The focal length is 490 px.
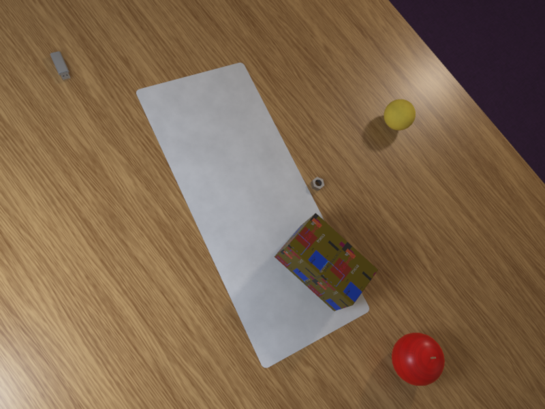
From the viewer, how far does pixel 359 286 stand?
717 mm

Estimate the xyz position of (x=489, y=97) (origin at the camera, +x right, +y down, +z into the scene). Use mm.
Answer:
(987, -488, 2223)

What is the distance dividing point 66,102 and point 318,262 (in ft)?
1.502

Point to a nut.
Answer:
(319, 181)

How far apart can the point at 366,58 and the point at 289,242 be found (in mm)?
445

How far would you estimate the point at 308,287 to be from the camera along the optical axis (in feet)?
2.508

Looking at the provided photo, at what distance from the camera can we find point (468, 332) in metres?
0.824

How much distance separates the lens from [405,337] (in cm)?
74.3

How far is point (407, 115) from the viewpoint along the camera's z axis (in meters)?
0.873

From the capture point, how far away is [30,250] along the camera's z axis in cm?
67.2

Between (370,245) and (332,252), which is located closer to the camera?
(332,252)

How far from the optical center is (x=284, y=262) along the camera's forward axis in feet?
2.490

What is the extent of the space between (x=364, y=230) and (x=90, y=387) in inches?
18.87

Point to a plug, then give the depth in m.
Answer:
[60, 65], 0.763 m

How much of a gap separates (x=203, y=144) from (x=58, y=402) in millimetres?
424

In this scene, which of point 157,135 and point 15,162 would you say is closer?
point 15,162

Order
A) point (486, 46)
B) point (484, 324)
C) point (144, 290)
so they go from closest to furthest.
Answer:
point (144, 290) < point (484, 324) < point (486, 46)

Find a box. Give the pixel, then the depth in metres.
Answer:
(326,263), 0.714 metres

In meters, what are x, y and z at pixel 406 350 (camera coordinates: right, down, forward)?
(0.198, 0.215, 0.721)

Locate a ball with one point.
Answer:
(399, 114)

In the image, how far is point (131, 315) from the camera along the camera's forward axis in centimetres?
68.2
